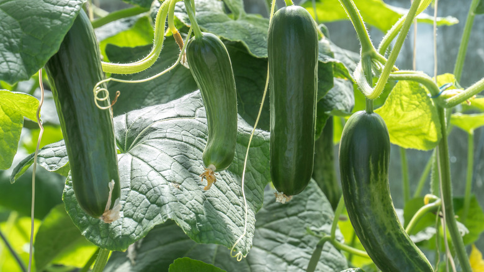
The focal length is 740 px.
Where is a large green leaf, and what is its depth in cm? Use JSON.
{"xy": [177, 179], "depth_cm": 66.7}
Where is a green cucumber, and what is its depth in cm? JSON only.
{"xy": [86, 122], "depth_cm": 55.8}
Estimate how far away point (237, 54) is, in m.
0.861
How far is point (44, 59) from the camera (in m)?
0.552
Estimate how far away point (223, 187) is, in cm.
69.2
